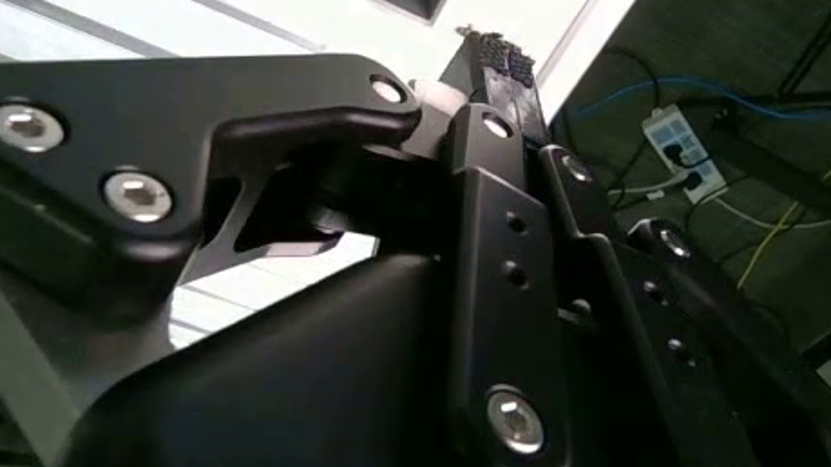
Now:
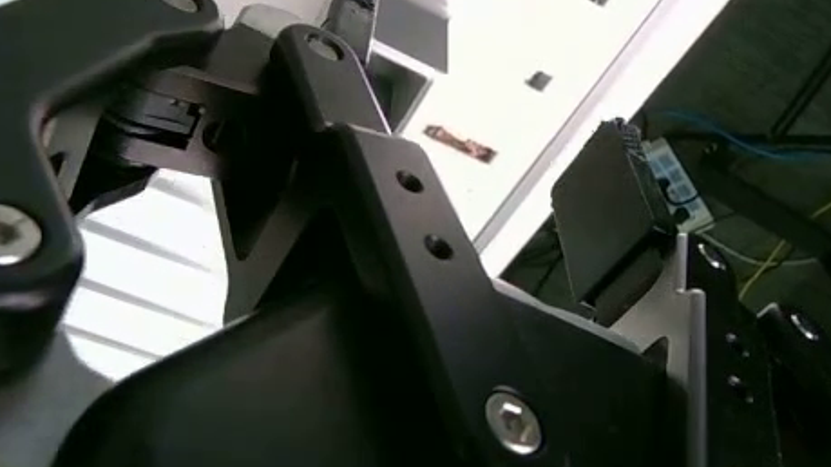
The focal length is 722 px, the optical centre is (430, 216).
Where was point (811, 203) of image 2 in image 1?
[823, 165]
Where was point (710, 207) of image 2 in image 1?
[722, 171]
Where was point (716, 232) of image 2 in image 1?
[728, 197]
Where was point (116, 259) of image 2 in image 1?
hidden
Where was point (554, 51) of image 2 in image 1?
out of view
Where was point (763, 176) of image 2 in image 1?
[773, 139]
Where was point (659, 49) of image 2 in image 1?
out of view
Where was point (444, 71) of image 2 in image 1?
out of view
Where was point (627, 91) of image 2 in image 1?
out of view
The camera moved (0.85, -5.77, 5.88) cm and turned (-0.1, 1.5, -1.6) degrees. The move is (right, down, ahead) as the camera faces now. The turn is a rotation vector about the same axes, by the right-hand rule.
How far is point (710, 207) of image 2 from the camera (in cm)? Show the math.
In image 1: (722, 171)
Lens distortion: small
Without the rotation = (722, 171) rotated by (0.1, -1.5, 1.6) degrees = (701, 178)
Shift in y = 178 - 207 = -29 px
Pixels from centre = 178 - 216 = -38 px
Depth = (focal length * move down - pixels from centre * move ahead) / shift = (722 * (-5.77) - (-38) * 5.88) / (-29) = (-4165.94 - (-223.44)) / (-29) = -3942.5 / (-29) = 135.9 cm
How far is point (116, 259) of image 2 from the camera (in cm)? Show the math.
In image 1: hidden, so can't triangulate
Depth ~ 34.0 cm
